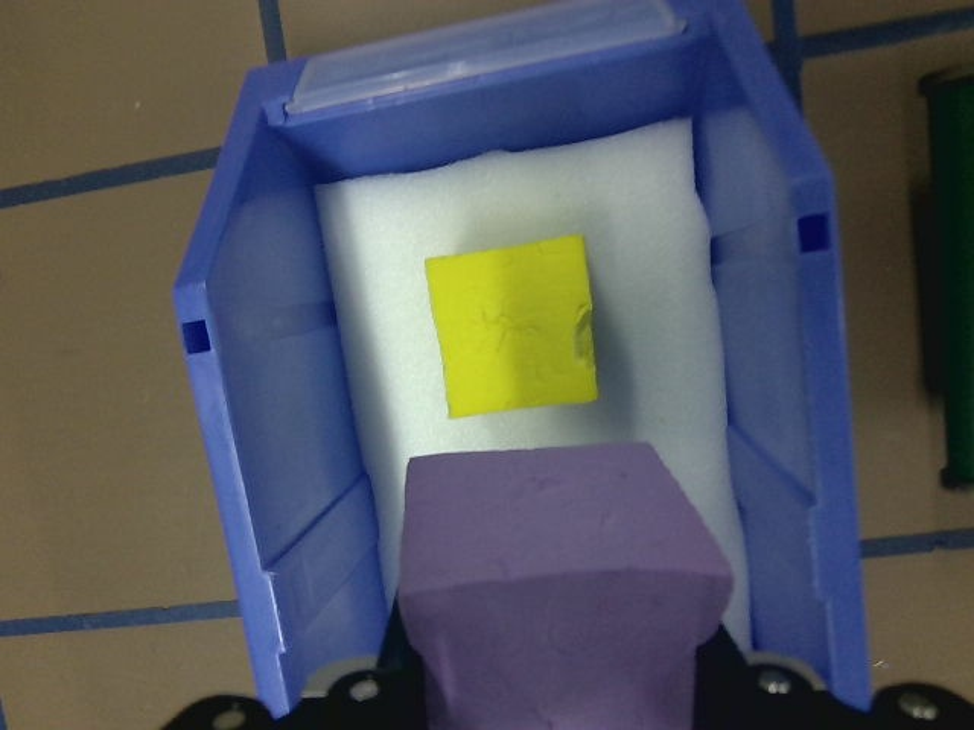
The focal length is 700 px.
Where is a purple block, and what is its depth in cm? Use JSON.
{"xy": [566, 584], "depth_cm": 11.5}
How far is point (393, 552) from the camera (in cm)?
34.3
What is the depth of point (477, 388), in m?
0.266
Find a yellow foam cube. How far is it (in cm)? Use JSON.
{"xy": [512, 307], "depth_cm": 26.0}
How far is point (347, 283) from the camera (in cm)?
32.8
